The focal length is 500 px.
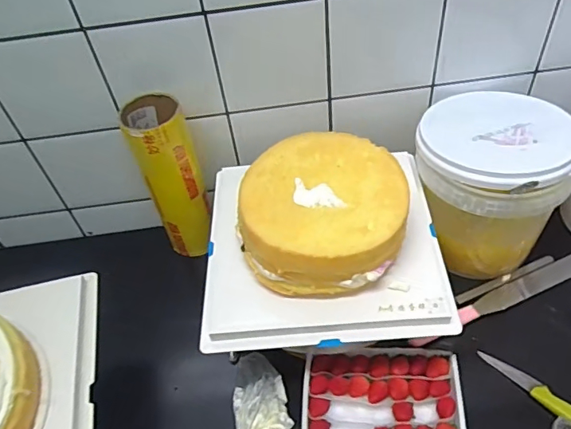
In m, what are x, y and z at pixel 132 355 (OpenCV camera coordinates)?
(-0.315, 0.290, 1.018)

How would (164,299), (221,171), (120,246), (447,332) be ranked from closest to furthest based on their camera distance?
(447,332)
(221,171)
(120,246)
(164,299)

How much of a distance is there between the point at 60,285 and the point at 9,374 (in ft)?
0.564

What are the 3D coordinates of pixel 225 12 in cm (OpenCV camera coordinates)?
(-7.6, -25.8, 64.3)

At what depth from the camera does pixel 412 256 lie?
1.967 feet

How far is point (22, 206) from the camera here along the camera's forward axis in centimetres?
101.6

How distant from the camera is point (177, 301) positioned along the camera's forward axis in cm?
107.1

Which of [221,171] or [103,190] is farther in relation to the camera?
[103,190]

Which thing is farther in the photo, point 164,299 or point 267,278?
point 164,299

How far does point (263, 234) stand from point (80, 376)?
0.258m

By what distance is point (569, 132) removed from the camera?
622 mm

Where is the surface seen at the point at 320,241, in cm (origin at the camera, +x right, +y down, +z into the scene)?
(3.7, 2.8, 51.8)

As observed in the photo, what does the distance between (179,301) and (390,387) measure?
23.02 inches

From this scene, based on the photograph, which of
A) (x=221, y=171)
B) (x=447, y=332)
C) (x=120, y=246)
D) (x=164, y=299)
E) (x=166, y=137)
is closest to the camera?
(x=447, y=332)

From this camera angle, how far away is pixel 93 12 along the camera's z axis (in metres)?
0.627

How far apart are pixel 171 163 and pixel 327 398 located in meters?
0.371

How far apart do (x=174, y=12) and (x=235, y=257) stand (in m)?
0.391

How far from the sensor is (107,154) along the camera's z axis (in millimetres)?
953

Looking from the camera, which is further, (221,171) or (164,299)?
(164,299)

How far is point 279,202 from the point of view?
55.8 centimetres

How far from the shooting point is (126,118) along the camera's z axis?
2.186 ft

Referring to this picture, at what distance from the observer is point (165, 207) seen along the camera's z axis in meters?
0.744

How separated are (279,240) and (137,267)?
1.857 feet
